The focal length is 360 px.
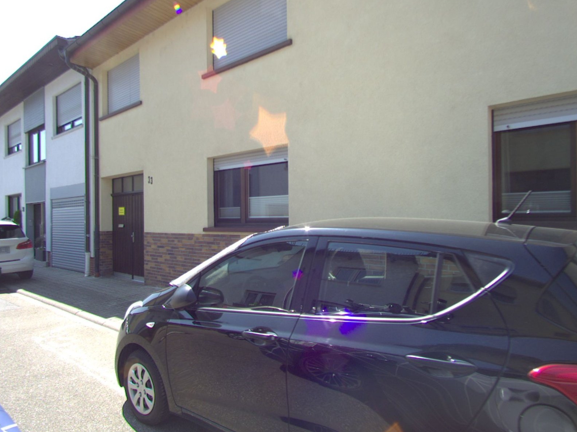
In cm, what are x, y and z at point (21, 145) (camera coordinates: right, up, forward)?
(-1009, 260, 1321)

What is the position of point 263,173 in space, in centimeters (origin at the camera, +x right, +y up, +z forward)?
(-73, 121, 1069)

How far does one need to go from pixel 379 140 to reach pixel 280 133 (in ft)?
5.31

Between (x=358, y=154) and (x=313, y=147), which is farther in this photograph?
(x=313, y=147)

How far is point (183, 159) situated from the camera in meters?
7.04

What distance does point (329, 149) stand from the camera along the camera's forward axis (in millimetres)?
5058

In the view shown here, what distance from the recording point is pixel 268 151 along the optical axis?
5.93 m

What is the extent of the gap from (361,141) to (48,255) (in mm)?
11326

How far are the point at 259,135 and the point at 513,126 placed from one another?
11.1 ft

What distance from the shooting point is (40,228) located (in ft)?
41.2

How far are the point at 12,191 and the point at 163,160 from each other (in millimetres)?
10536

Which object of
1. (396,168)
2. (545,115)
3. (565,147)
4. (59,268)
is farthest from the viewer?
(59,268)

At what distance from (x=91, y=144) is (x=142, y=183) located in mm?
2449

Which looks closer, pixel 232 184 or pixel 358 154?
pixel 358 154

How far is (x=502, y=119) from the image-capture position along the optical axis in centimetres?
398

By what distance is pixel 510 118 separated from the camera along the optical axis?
3.98m

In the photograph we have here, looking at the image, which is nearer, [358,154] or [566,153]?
[358,154]

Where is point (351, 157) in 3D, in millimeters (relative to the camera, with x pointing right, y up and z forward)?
(830, 758, 4855)

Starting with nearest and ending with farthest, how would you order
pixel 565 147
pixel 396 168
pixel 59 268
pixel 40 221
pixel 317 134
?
1. pixel 396 168
2. pixel 317 134
3. pixel 565 147
4. pixel 59 268
5. pixel 40 221

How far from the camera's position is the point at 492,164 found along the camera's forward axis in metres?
3.90

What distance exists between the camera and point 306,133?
5.29 metres

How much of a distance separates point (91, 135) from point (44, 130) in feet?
12.6

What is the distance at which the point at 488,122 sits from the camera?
390 cm
